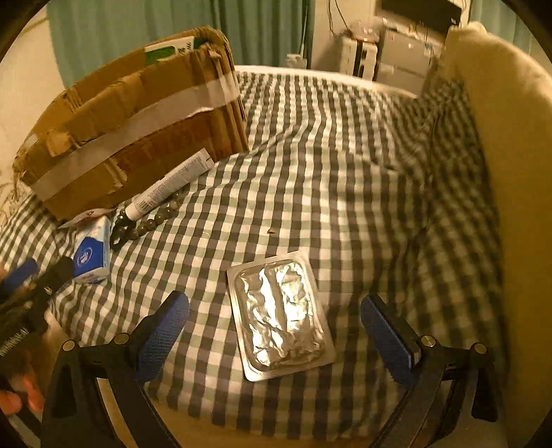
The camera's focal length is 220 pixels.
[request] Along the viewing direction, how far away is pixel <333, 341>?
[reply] Roughly 14.4 centimeters.
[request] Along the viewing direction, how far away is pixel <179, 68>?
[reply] Roughly 13.2 centimeters.
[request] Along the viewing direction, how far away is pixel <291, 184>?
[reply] Roughly 22.6 centimeters.
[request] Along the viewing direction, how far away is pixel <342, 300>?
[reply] Roughly 15.9 centimeters.
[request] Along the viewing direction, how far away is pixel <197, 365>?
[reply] Roughly 13.2 centimeters.
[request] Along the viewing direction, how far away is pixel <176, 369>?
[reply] Roughly 12.9 centimeters.
